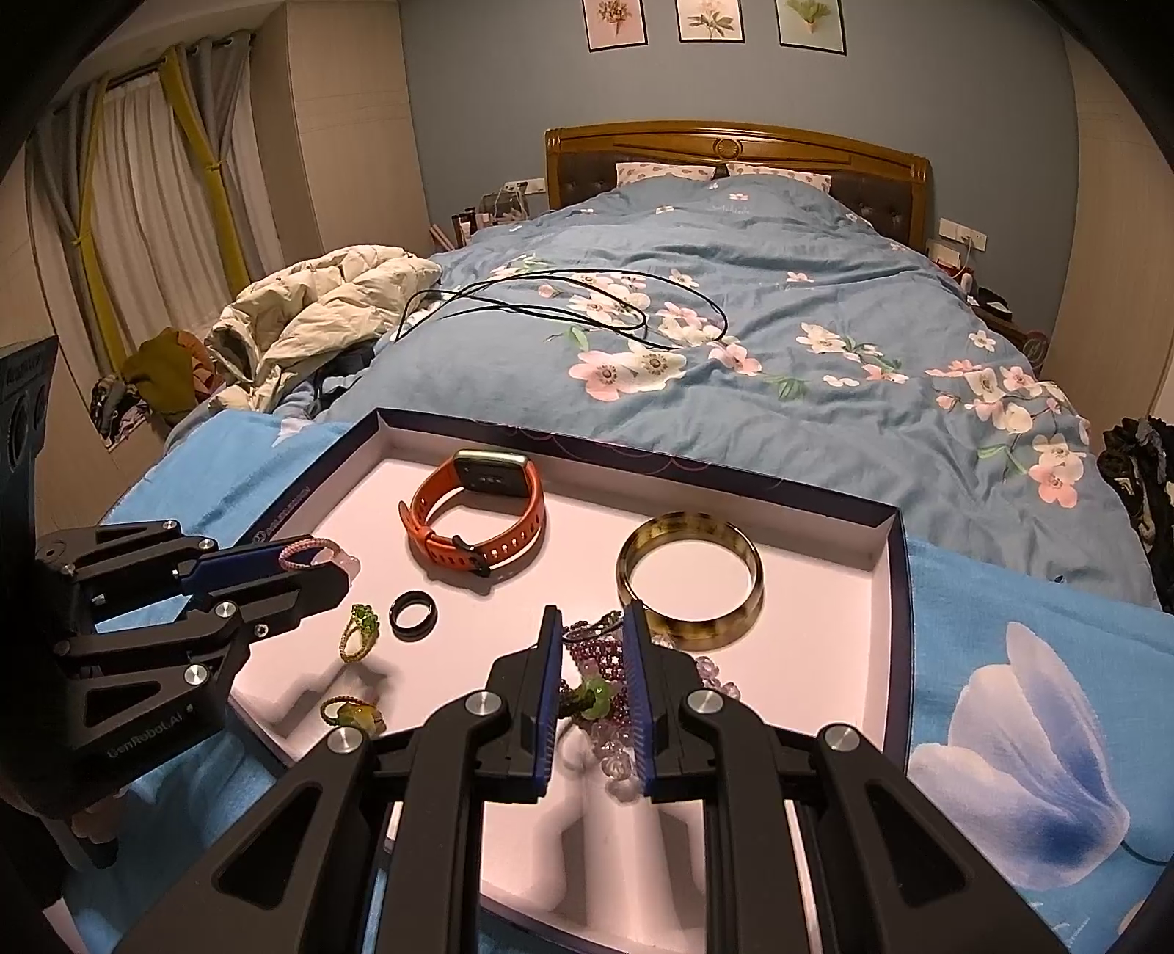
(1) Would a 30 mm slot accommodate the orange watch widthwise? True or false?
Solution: false
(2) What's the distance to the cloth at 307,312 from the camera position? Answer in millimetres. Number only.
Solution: 653
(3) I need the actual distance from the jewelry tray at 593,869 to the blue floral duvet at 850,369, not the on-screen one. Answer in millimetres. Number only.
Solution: 641
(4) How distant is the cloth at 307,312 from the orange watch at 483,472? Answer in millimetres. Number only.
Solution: 718
